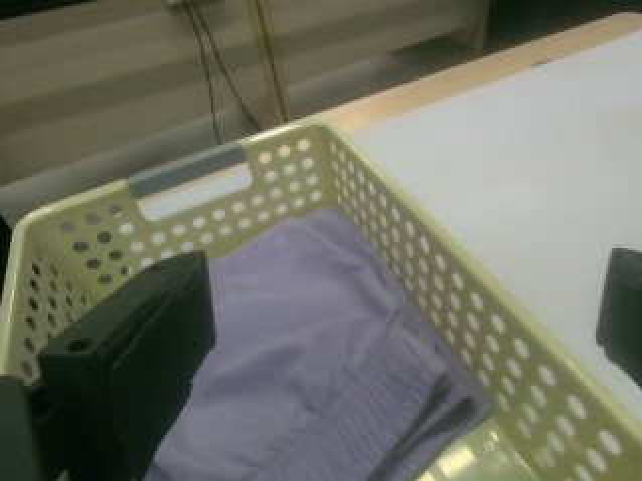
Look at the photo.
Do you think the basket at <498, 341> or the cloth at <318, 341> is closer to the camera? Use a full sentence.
Of the basket at <498, 341> and the cloth at <318, 341>, the lower depth value goes to the basket.

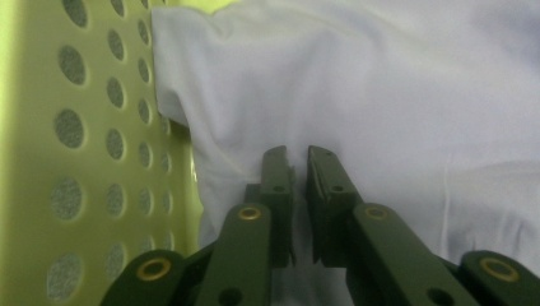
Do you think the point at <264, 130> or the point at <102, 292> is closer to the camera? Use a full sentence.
Of the point at <264, 130> and the point at <102, 292>, the lower depth value goes to the point at <102, 292>.

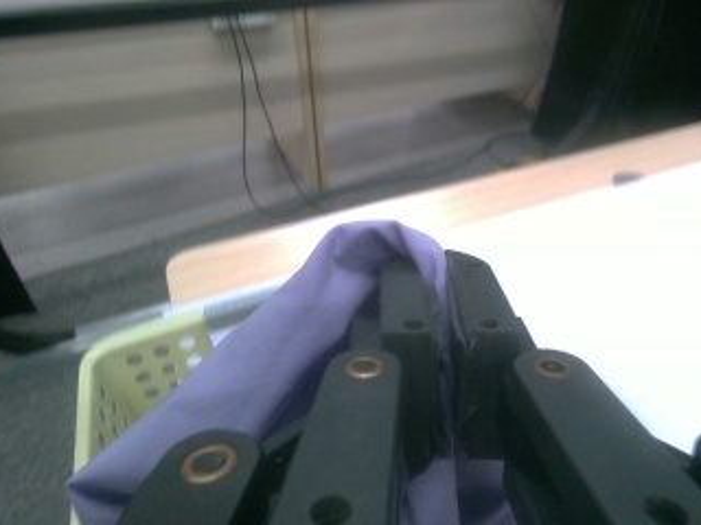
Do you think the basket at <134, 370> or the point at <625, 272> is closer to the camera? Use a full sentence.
Of the basket at <134, 370> and the point at <625, 272>, the lower depth value goes to the basket at <134, 370>.

